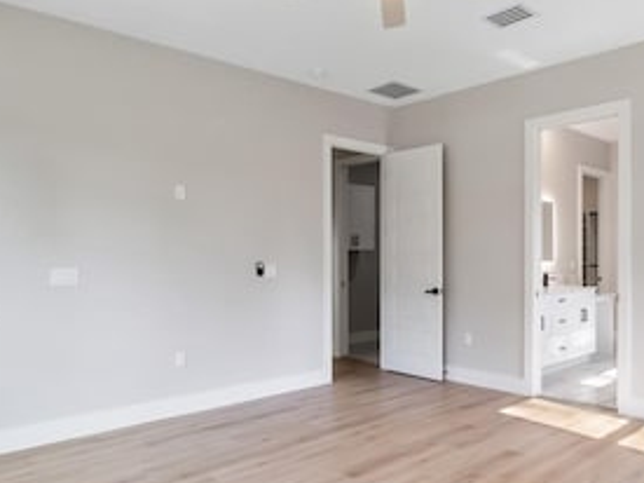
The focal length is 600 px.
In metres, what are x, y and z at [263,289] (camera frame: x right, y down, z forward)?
(-0.47, 0.41, 5.56)

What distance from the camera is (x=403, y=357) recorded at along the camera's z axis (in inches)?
247

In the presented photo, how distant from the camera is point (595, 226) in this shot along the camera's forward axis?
8.14m

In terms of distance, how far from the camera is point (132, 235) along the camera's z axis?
15.8 ft

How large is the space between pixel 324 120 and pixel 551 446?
3586mm

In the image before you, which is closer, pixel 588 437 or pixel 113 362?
pixel 588 437

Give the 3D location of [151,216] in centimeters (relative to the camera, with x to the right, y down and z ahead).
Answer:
(-126, -21, 490)

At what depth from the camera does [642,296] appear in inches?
169

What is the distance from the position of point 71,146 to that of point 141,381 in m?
1.80

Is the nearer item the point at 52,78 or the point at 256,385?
the point at 52,78

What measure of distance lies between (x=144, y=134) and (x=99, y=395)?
75.9 inches

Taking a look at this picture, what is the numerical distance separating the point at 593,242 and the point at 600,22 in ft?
15.9

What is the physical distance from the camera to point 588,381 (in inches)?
221

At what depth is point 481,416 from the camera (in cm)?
466

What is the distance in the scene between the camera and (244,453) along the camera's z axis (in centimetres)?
411

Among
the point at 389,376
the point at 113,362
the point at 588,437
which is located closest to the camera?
the point at 588,437

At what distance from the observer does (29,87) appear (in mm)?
4362

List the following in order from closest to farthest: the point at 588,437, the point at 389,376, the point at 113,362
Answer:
the point at 588,437
the point at 113,362
the point at 389,376

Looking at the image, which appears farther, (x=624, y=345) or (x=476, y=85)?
(x=476, y=85)

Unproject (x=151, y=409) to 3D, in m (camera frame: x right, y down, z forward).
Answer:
(-1.23, 1.24, 4.91)

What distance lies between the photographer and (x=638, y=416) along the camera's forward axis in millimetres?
4341

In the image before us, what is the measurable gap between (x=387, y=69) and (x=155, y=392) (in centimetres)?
323

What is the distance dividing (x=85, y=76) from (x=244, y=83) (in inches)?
51.7
